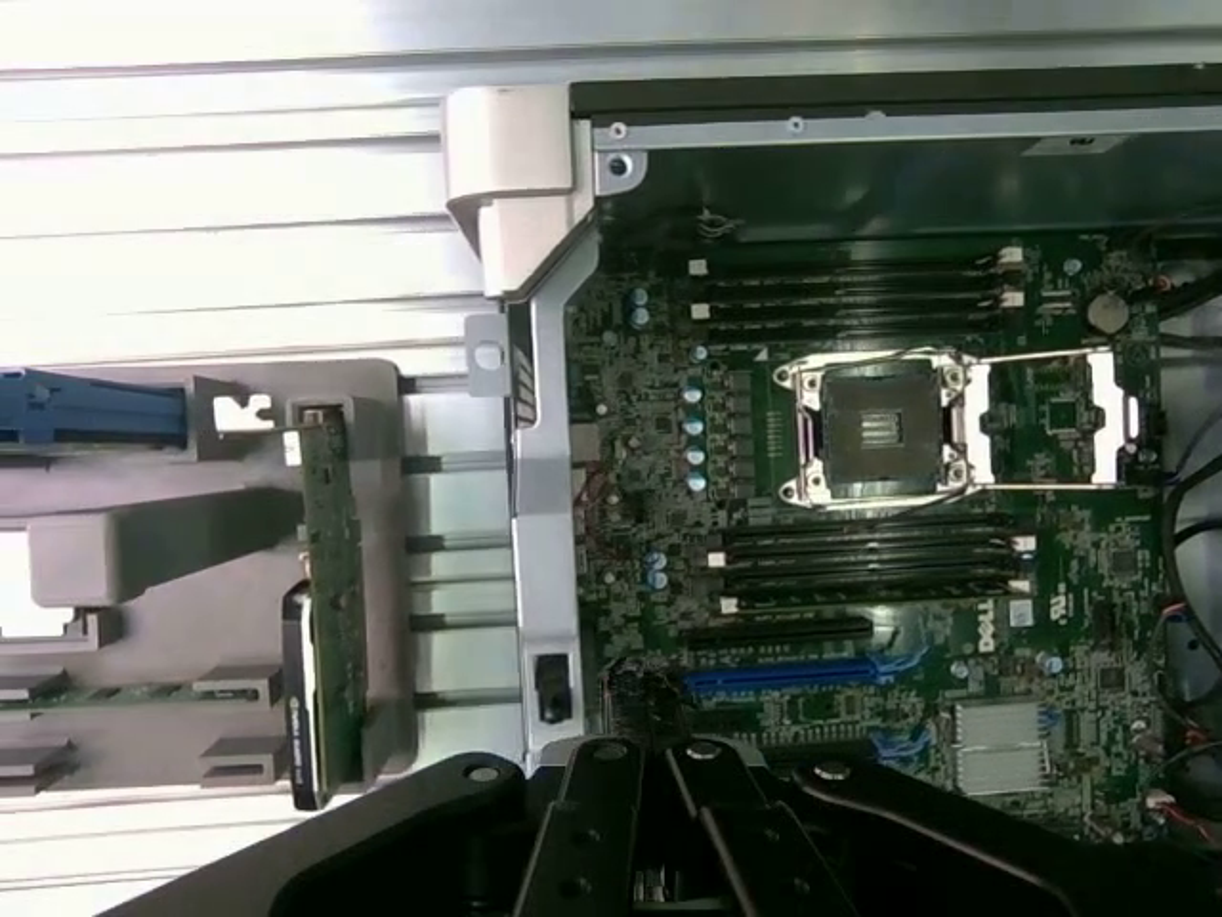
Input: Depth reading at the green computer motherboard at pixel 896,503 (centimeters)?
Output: 36.1
